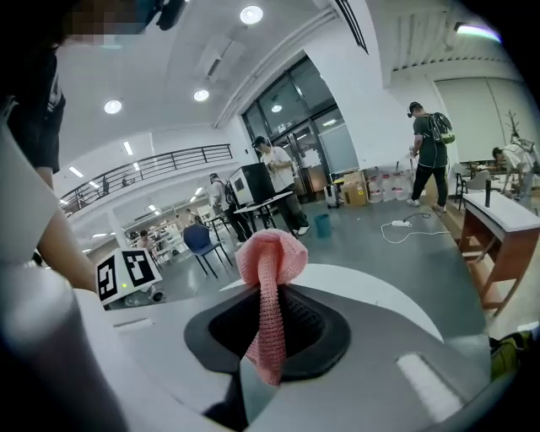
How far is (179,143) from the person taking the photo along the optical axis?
13.315 feet

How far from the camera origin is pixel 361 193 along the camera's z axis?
2.321 metres

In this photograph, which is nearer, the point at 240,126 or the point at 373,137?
the point at 373,137

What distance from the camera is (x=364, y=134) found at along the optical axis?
2259 millimetres

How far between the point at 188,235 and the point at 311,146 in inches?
159.27

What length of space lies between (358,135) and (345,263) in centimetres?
305.1

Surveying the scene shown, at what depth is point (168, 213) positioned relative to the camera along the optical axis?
434.9cm

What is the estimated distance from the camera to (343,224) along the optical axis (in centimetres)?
199.1

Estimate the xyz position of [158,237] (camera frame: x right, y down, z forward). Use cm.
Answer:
(-410.3, 64.0, 375.5)

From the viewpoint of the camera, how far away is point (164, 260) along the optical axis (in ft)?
12.092

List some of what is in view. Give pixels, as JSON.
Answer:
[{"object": "cloth", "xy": [272, 252]}]

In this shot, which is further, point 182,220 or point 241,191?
point 182,220

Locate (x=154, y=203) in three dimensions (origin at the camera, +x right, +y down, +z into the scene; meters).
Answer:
(-4.383, -0.617, 3.839)

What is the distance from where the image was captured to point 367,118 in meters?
2.057

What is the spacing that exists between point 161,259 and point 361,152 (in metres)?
6.853

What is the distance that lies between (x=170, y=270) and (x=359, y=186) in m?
4.937

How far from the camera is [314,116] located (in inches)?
121.75

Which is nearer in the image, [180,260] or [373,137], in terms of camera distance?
[373,137]
